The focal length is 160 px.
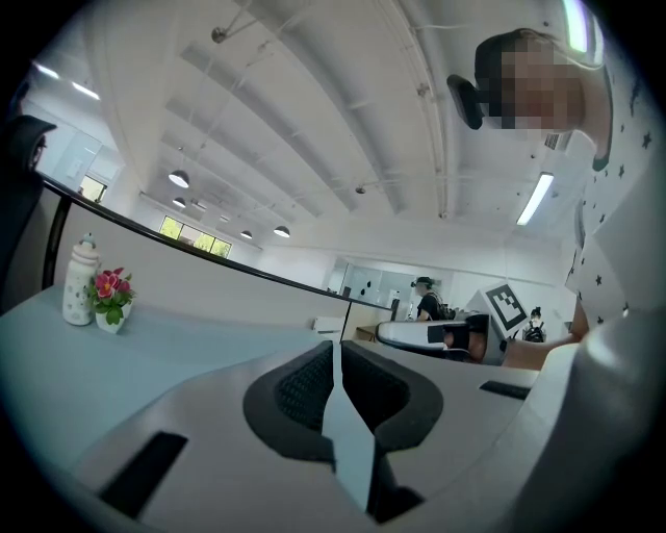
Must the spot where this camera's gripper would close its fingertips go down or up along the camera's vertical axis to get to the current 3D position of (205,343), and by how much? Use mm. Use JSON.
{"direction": "down", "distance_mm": 189}

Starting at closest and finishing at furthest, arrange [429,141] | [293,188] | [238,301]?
[238,301] < [429,141] < [293,188]

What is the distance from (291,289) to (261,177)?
4323mm

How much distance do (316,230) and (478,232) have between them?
4.660m

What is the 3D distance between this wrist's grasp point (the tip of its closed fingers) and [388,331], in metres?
0.067

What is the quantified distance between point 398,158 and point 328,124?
1.405 meters

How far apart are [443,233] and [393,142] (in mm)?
2298

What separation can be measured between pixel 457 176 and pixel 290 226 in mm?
5674

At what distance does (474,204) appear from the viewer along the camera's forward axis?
2.516m

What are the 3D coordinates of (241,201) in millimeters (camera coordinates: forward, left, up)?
(5200, 3479, 2353)

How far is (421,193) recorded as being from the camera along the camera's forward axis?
9.967 ft

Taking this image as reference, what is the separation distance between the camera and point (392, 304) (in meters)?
3.234

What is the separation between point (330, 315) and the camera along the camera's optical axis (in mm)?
1195

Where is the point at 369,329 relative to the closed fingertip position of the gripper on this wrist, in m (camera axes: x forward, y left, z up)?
(1.547, -0.390, -0.684)

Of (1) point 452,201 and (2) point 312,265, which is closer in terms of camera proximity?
(1) point 452,201

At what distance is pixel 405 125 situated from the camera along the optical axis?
179.9cm

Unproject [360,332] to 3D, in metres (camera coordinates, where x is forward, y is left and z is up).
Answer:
(1.605, -0.284, -0.747)

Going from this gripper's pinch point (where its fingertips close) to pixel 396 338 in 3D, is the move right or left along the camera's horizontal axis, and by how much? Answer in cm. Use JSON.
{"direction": "right", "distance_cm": 5.6}

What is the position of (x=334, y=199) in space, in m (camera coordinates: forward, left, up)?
(4.367, -0.008, 1.874)

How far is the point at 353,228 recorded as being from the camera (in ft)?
15.175

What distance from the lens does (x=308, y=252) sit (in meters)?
5.363

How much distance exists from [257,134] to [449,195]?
13.571ft

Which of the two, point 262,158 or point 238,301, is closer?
point 238,301

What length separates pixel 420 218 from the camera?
359.8cm

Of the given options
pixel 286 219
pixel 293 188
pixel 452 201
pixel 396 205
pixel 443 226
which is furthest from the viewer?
pixel 286 219

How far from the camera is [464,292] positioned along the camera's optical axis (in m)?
2.737

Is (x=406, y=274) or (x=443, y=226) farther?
(x=406, y=274)
